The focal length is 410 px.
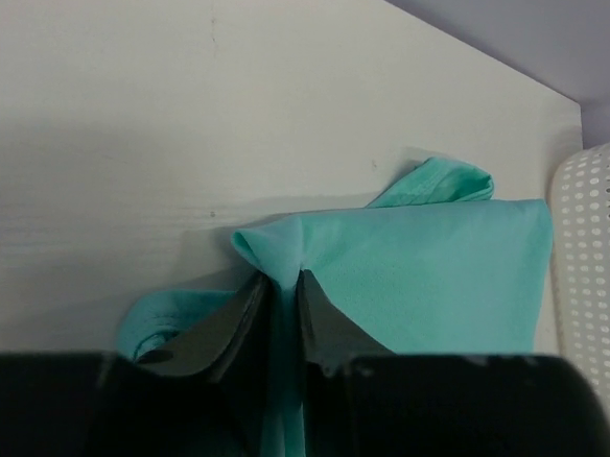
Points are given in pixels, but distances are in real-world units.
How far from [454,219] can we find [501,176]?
0.137m

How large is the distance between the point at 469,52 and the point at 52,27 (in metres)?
0.271

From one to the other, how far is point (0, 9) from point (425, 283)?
0.620ft

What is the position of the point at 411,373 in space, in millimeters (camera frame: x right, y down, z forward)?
(8, 11, 32)

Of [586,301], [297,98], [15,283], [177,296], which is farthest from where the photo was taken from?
[586,301]

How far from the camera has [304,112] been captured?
177 millimetres

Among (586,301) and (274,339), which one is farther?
(586,301)

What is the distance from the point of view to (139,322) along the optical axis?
0.398ft

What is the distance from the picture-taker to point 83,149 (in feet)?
0.378

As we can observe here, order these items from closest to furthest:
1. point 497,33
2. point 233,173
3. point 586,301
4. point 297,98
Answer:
point 233,173 < point 297,98 < point 497,33 < point 586,301

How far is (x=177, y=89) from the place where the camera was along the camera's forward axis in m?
0.136

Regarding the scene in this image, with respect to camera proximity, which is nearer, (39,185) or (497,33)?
(39,185)

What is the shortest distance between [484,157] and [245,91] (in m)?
0.215

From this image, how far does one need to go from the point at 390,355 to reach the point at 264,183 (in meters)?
0.132

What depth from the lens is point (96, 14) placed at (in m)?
0.118

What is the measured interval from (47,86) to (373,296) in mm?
141

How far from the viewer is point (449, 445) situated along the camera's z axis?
1.14 inches

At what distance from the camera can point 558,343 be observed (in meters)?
0.414

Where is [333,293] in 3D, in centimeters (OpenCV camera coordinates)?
(1.2, 2.7, 16.8)

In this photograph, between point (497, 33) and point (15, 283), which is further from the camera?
point (497, 33)

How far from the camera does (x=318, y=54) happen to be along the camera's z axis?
0.603 feet

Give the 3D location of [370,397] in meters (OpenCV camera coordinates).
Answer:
(0.005, 0.013, 0.031)

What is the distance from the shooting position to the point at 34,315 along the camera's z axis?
0.106 m
